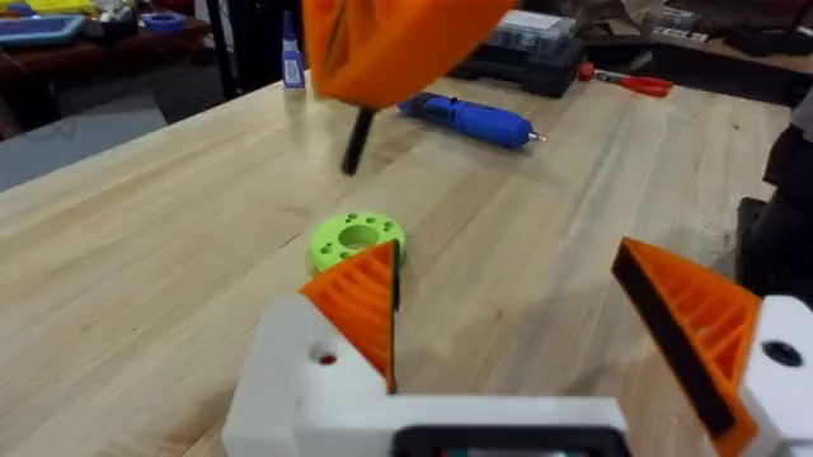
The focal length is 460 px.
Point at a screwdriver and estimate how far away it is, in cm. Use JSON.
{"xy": [470, 121], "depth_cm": 62.6}
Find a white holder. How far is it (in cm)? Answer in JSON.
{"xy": [306, 370], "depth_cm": 13.2}
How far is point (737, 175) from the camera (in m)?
0.592
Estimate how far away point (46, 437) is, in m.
0.290
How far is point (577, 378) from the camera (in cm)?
33.9
